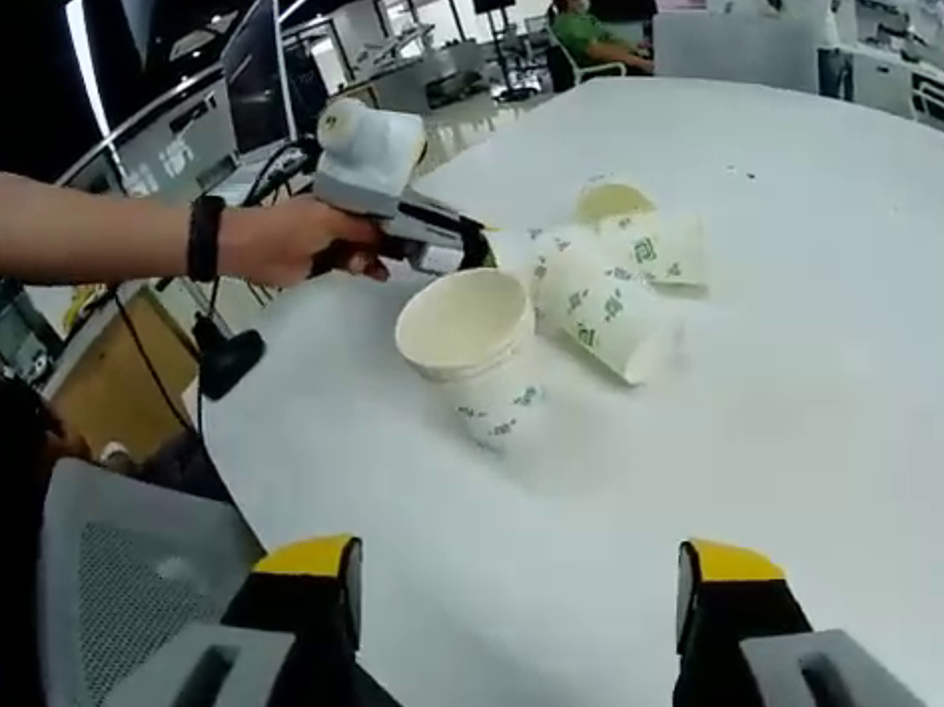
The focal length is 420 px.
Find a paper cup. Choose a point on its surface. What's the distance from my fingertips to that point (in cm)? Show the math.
Where the fingertips would meet: pixel (551, 508), depth ≈ 12.8 cm
Paper cup: pixel (464, 332), depth ≈ 23.9 cm
Ahead = object depth - fingertip depth = 23.9 - 12.8 = 11.1 cm
Right of the fingertips ≈ -4.1 cm
Down from the fingertips ≈ -5.8 cm
Straight-line distance = sqrt(ahead^2 + right^2 + down^2) = sqrt(11.1^2 + (-4.1)^2 + (-5.8)^2) = 13.2 cm
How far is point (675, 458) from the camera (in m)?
0.229
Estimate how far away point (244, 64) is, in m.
0.432
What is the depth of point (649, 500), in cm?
21.5
